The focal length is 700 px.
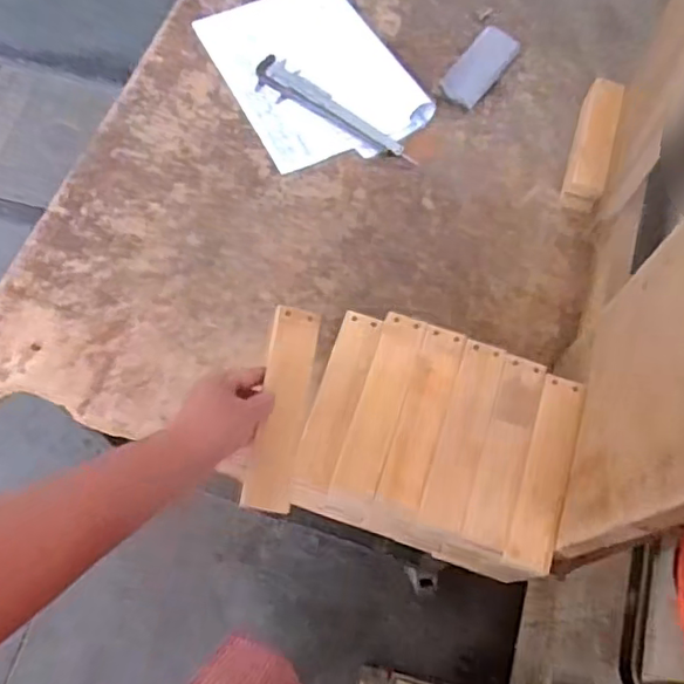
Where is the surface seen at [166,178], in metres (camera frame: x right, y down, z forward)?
(-0.231, -0.215, 0.919)

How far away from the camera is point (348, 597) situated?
132.5 cm

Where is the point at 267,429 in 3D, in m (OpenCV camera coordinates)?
(-0.064, 0.075, 0.600)

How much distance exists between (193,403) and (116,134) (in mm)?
559

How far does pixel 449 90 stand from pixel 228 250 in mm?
396

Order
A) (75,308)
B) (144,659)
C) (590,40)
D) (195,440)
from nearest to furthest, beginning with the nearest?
1. (195,440)
2. (75,308)
3. (590,40)
4. (144,659)

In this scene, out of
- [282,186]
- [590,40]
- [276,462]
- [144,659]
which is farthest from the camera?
[144,659]

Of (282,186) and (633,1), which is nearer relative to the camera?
(282,186)

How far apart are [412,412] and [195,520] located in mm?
780

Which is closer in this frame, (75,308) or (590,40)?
(75,308)

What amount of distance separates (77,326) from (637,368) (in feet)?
2.026

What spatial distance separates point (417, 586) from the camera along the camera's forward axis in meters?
1.281

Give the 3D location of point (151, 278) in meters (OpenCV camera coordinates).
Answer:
(-0.234, -0.078, 0.856)

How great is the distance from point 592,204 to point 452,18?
376 mm

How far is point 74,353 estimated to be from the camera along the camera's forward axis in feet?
2.684

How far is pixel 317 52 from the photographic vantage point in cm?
100.0

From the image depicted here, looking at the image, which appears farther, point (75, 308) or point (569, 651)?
point (569, 651)

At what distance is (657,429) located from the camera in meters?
0.475

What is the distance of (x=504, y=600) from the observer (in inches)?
49.65

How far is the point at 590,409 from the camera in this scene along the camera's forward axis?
64.4 centimetres

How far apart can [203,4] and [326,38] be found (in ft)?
0.653

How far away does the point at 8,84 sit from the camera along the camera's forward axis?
1.897 m

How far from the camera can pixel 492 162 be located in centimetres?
94.9
